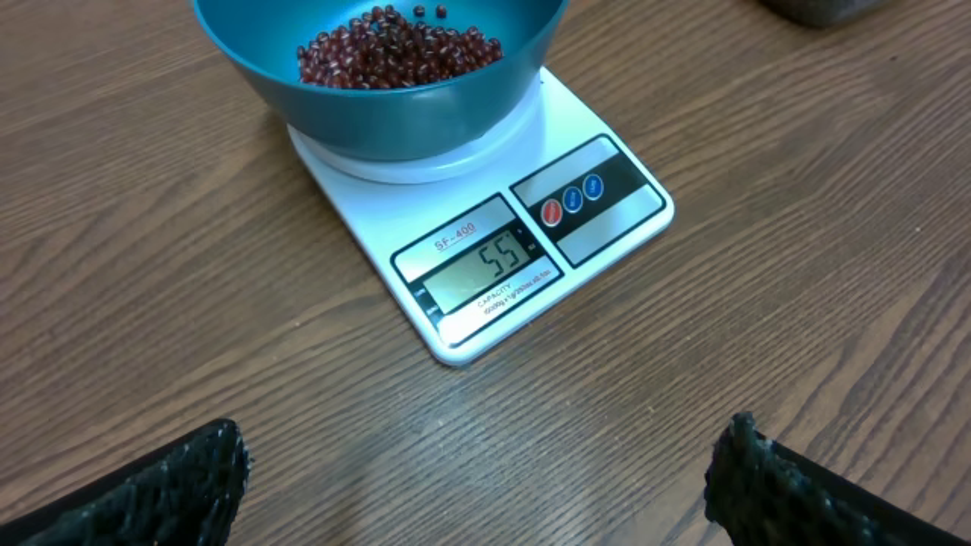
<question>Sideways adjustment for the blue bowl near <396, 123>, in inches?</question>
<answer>Left by 1.4 in.</answer>
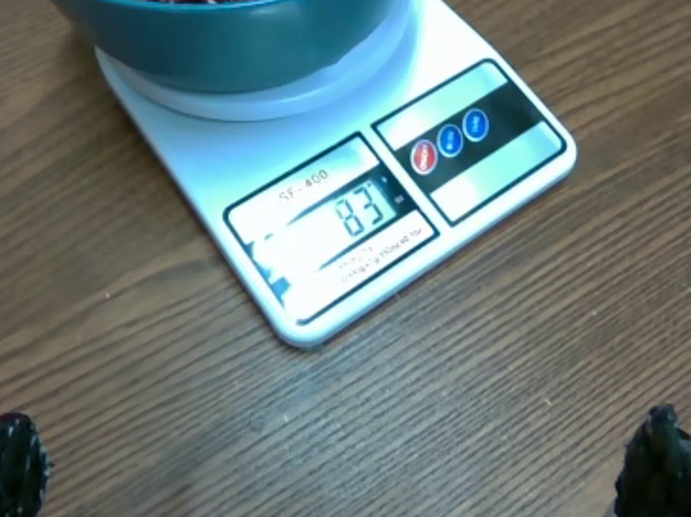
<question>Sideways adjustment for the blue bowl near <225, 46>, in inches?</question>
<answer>Left by 1.5 in.</answer>
